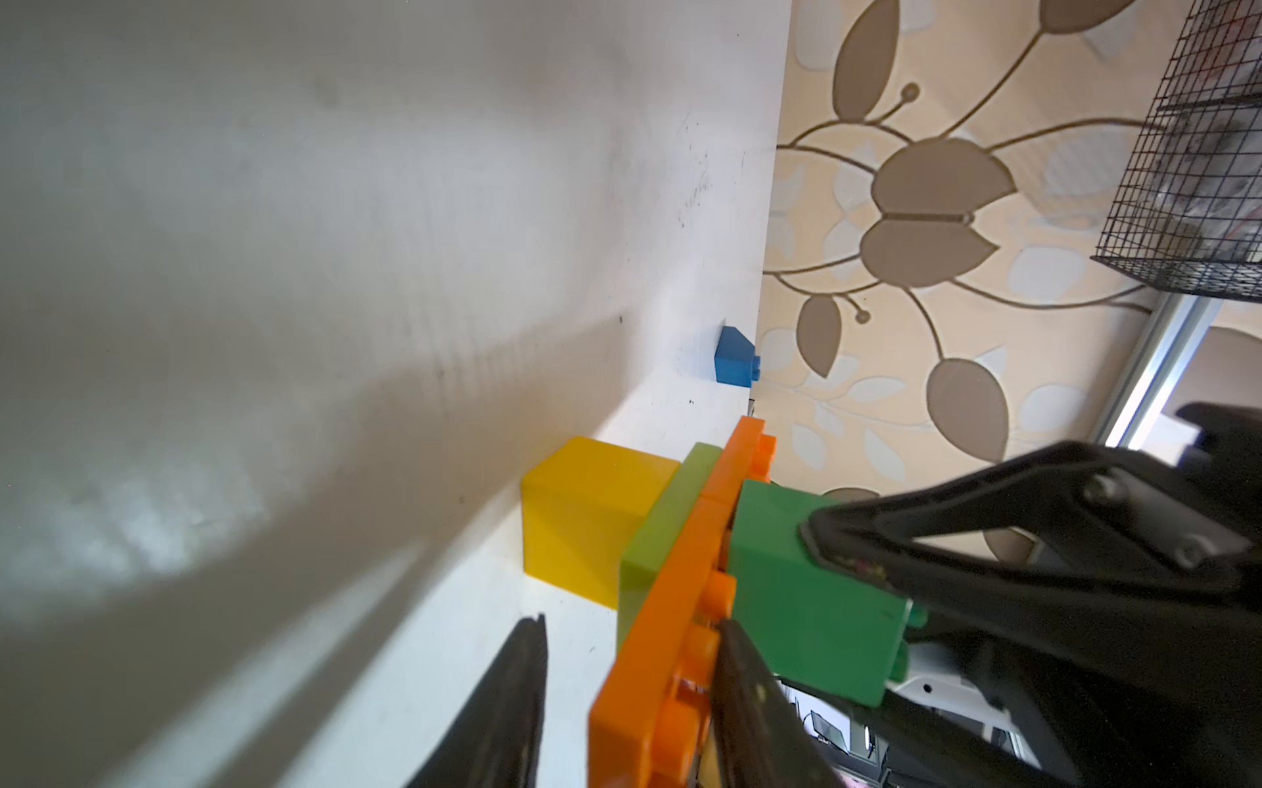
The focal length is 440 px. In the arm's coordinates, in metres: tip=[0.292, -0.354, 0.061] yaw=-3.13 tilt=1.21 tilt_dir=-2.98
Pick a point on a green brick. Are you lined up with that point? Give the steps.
Green brick: at (812, 606)
Spot straight below the gripper: (469, 587)
Error right in the picture ≈ 0.021 m
Error up in the picture ≈ 0.003 m
Picture right, in the arm's axes = (cos(yaw), sin(yaw)) = (cos(-3.13), sin(-3.13)) = (-1.000, -0.012)
Picture up, in the arm's axes = (-sin(yaw), cos(yaw)) = (0.012, -1.000)
Move = error right * picture right + error up * picture up = 0.021 * (-1.000, -0.012) + 0.003 * (0.012, -1.000) = (-0.021, -0.003) m
Goal = tip + move = (0.292, -0.354) + (-0.021, -0.003) = (0.271, -0.357) m
Length of the move = sqrt((-0.021)^2 + (-0.003)^2) = 0.021 m
Lined up (within 0.02 m)? 0.021 >= 0.02, so no
